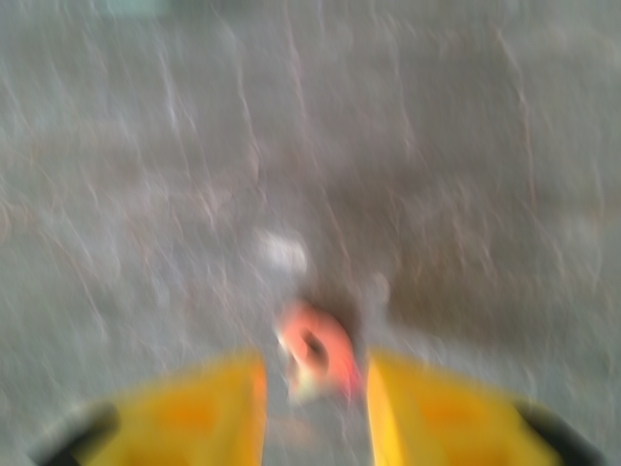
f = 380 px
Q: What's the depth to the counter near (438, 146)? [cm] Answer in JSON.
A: {"result_cm": 8}
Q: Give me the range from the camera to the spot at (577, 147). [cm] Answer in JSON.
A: {"result_cm": 7}
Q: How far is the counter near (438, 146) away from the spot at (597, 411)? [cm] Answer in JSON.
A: {"result_cm": 8}
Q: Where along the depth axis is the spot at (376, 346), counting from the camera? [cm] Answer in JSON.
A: {"result_cm": 11}
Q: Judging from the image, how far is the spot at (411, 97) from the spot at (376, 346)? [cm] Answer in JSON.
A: {"result_cm": 7}
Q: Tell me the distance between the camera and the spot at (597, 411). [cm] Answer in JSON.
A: {"result_cm": 9}
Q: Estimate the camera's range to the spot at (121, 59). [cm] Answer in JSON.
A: {"result_cm": 10}
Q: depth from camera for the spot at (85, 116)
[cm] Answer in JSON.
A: {"result_cm": 11}
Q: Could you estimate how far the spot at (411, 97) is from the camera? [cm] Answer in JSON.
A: {"result_cm": 8}
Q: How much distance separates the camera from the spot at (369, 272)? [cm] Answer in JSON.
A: {"result_cm": 10}
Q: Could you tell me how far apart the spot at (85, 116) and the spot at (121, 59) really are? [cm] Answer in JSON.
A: {"result_cm": 2}
